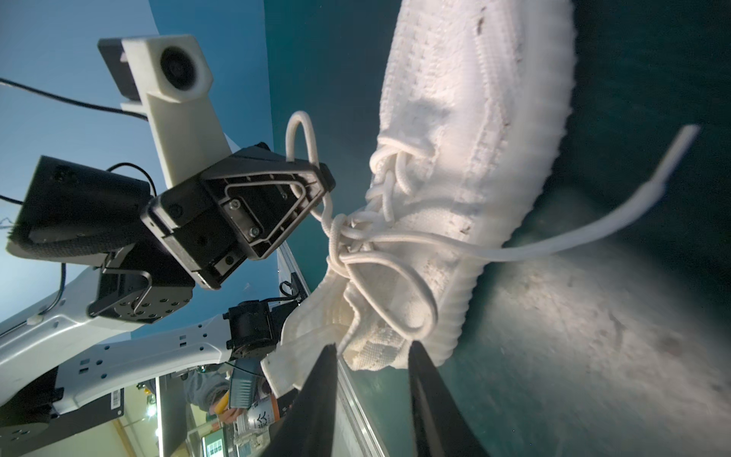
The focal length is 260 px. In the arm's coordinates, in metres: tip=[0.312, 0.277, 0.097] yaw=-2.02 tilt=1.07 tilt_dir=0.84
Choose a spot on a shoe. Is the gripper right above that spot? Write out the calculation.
Shoe: pixel (478, 81)
Going straight down, the gripper lands at: (502, 293)
Gap right in the picture: about -0.002 m
Gap up in the picture: about 0.094 m
Picture right, in the arm's axes = (cos(yaw), sin(yaw)) = (cos(-2.02), sin(-2.02)) = (-0.434, -0.901)
Picture up, in the arm's axes = (-sin(yaw), cos(yaw)) = (0.901, -0.434)
Move = gap right * picture right + gap up * picture up = -0.002 * (-0.434, -0.901) + 0.094 * (0.901, -0.434) = (0.086, -0.039) m
Goal = tip + move = (0.312, 0.277) + (0.086, -0.039) = (0.398, 0.238) m
Distance to move = sqrt(0.086^2 + (-0.039)^2) = 0.094 m
Lined up (within 0.02 m)? 0.094 >= 0.02, so no
